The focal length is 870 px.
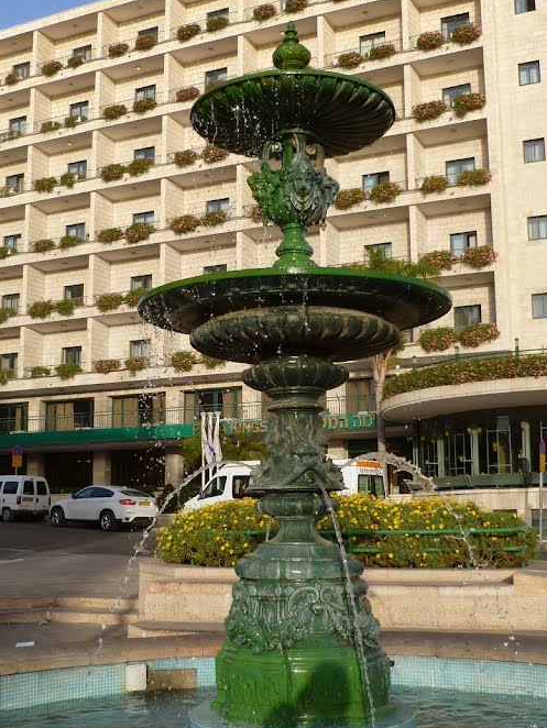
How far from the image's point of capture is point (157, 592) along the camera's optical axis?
943 cm

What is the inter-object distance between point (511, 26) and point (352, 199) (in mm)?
9534

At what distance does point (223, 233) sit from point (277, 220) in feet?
113

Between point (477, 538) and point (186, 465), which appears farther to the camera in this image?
point (186, 465)

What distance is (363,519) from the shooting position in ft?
33.9

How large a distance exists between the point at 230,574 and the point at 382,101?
5599mm

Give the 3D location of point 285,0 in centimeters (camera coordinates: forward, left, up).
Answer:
(4206, -58, 1733)

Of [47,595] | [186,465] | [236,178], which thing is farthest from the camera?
[236,178]

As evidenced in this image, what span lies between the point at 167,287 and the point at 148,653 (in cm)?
327

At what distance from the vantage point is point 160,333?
1679 inches

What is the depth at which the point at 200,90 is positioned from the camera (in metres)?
41.9

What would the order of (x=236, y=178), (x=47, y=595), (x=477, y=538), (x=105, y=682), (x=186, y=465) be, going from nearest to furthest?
(x=105, y=682)
(x=477, y=538)
(x=47, y=595)
(x=186, y=465)
(x=236, y=178)

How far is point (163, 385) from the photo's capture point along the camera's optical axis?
40.8m

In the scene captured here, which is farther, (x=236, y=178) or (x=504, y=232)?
(x=236, y=178)

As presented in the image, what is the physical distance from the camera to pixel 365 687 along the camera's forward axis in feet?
16.8

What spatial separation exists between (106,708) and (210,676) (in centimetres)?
101

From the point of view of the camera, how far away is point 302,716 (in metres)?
5.02

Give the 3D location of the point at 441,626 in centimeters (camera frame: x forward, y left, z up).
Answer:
(877, -170, -265)

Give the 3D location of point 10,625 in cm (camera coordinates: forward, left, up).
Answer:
(1051, 318, -316)

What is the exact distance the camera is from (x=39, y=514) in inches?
1351

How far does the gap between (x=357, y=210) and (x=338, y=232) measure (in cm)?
232

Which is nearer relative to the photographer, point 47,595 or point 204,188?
point 47,595

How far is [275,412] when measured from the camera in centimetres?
595
